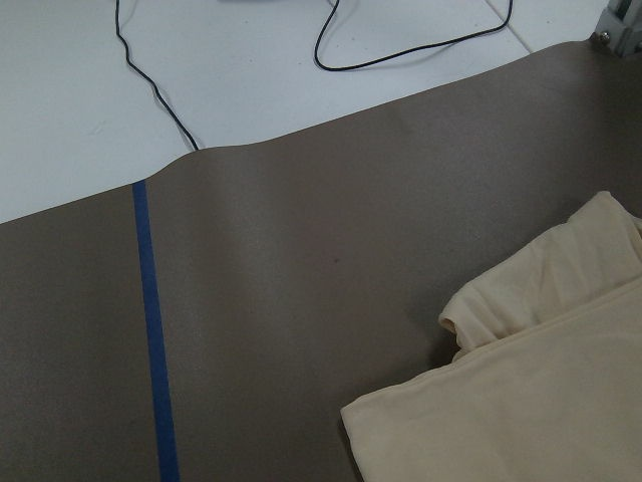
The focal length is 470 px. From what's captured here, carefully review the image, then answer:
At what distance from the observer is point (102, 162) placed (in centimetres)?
50.9

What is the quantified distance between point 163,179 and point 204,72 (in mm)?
270

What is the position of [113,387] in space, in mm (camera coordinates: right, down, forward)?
(-121, 83, 271)

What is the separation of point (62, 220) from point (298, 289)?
7.36 inches

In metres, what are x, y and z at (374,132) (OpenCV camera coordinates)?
(0.039, -0.082, 0.344)

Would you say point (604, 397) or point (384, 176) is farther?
point (384, 176)

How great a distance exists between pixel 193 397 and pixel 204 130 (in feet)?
1.096

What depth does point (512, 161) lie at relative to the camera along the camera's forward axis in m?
0.315

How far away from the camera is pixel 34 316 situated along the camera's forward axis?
301 millimetres

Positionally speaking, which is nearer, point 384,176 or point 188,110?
point 384,176

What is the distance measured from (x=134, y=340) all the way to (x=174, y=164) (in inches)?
5.30

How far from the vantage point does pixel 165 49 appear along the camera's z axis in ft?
1.949

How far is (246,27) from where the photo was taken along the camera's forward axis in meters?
0.595

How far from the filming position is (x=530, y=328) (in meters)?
0.258

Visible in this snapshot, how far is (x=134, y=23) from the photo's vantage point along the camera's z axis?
63.0 cm

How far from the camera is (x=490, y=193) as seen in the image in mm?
305

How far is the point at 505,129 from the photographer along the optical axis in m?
0.329

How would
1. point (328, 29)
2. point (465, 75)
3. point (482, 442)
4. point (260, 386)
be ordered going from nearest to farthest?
1. point (482, 442)
2. point (260, 386)
3. point (465, 75)
4. point (328, 29)

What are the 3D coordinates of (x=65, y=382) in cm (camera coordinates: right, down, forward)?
(-15.2, 8.2, 27.6)

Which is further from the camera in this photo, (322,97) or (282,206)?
(322,97)

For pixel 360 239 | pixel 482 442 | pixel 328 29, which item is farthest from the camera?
pixel 328 29

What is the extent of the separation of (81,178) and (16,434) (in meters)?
0.308

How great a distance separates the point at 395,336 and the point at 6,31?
0.724m
